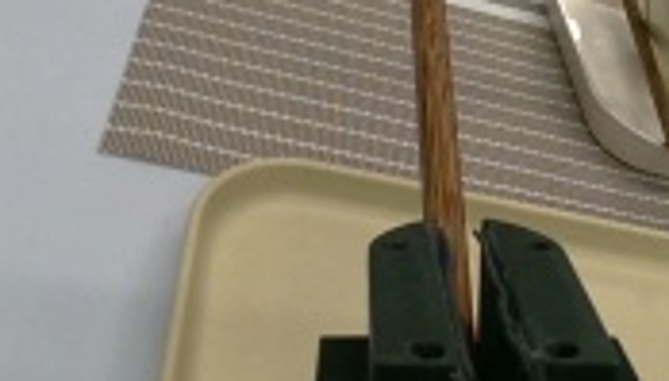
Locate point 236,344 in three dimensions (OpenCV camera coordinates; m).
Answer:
(-0.025, 0.039, 0.211)

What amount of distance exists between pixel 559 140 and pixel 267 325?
0.532 feet

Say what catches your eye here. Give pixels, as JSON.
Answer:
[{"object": "slender brown wooden chopstick", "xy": [436, 75]}]

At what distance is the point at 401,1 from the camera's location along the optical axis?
37.9 centimetres

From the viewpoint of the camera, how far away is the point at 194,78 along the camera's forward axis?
0.962 feet

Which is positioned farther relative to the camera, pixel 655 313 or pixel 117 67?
pixel 117 67

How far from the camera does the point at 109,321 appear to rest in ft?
0.687

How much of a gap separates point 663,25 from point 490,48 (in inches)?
2.89

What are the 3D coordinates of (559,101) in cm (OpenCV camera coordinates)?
(9.5, -3.7, 35.0)

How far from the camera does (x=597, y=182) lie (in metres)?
0.313

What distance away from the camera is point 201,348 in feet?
0.677

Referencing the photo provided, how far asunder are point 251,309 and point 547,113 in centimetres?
17.4

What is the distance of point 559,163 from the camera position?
0.315 metres

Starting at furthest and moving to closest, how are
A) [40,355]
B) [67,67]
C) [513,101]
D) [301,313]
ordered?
[513,101]
[67,67]
[301,313]
[40,355]

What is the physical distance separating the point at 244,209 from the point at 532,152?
12.6cm

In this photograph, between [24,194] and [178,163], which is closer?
[24,194]

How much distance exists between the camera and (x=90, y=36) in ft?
0.974

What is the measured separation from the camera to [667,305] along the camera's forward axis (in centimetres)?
26.6
